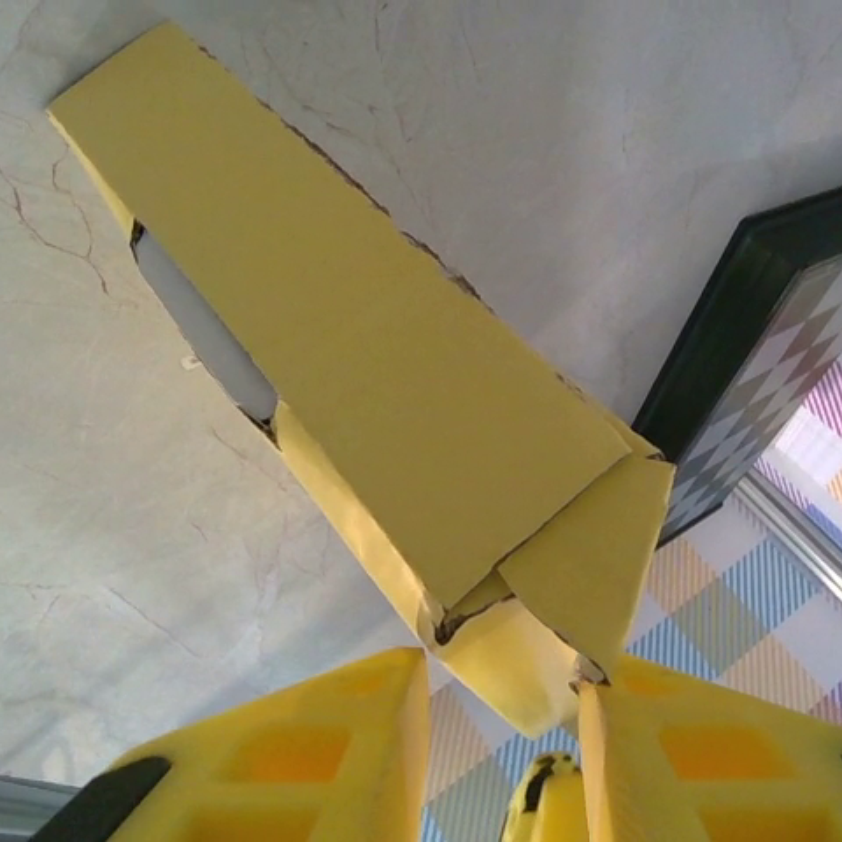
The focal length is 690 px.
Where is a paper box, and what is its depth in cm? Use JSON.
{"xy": [499, 504], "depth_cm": 8.9}
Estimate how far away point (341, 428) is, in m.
0.096
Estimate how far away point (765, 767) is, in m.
0.065
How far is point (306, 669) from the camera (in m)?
0.439
